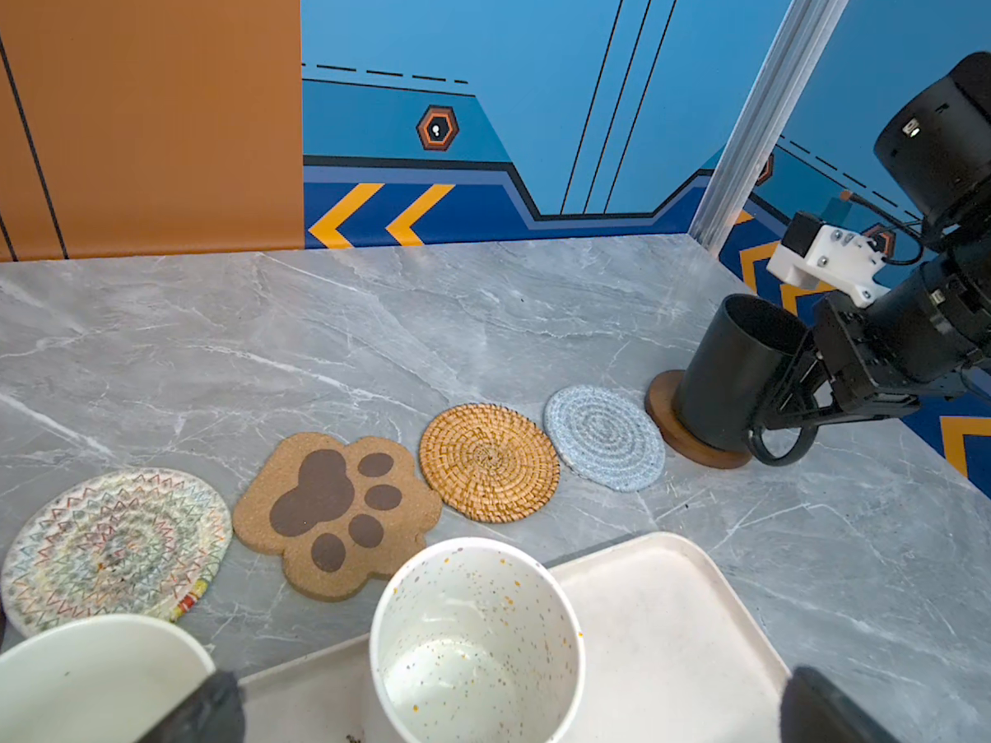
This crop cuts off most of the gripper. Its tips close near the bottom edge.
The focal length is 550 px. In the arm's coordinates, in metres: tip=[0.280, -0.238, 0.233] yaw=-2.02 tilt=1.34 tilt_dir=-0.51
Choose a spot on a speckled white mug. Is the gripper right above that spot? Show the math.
Speckled white mug: pixel (475, 672)
Going straight down, the gripper lands: below the picture
Gap right in the picture ~ 0.036 m
Gap up in the picture ~ 0.098 m
Picture right, in the arm's axes = (cos(yaw), sin(yaw)) = (cos(-2.02), sin(-2.02)) = (-0.434, -0.901)
Picture up, in the arm's axes = (-sin(yaw), cos(yaw)) = (0.901, -0.434)
Move = gap right * picture right + gap up * picture up = 0.036 * (-0.434, -0.901) + 0.098 * (0.901, -0.434) = (0.073, -0.075) m
Goal = tip + move = (0.280, -0.238) + (0.073, -0.075) = (0.353, -0.313) m
Distance to move = sqrt(0.073**2 + (-0.075)**2) = 0.105 m
Lined up (within 0.02 m)? 0.105 >= 0.02, so no
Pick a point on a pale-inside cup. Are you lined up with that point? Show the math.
Pale-inside cup: pixel (26, 740)
Going straight down, the gripper lands: below the picture
Gap right in the picture ~ -0.133 m
Gap up in the picture ~ 0.037 m
Picture right, in the arm's axes = (cos(yaw), sin(yaw)) = (cos(-2.02), sin(-2.02)) = (-0.434, -0.901)
Picture up, in the arm's axes = (-sin(yaw), cos(yaw)) = (0.901, -0.434)
Move = gap right * picture right + gap up * picture up = -0.133 * (-0.434, -0.901) + 0.037 * (0.901, -0.434) = (0.091, 0.104) m
Goal = tip + move = (0.280, -0.238) + (0.091, 0.104) = (0.371, -0.134) m
Distance to move = sqrt(0.091**2 + 0.104**2) = 0.138 m
Lined up (within 0.02 m)? 0.138 >= 0.02, so no
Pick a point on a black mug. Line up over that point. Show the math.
Black mug: pixel (737, 368)
Going straight down, the gripper lands: below the picture
Gap right in the picture ~ 0.220 m
Gap up in the picture ~ 0.301 m
Picture right, in the arm's axes = (cos(yaw), sin(yaw)) = (cos(-2.02), sin(-2.02)) = (-0.434, -0.901)
Picture up, in the arm's axes = (-sin(yaw), cos(yaw)) = (0.901, -0.434)
Move = gap right * picture right + gap up * picture up = 0.220 * (-0.434, -0.901) + 0.301 * (0.901, -0.434) = (0.176, -0.329) m
Goal = tip + move = (0.280, -0.238) + (0.176, -0.329) = (0.456, -0.567) m
Distance to move = sqrt(0.176**2 + (-0.329)**2) = 0.373 m
Lined up before the move (within 0.02 m)? 0.373 >= 0.02, so no
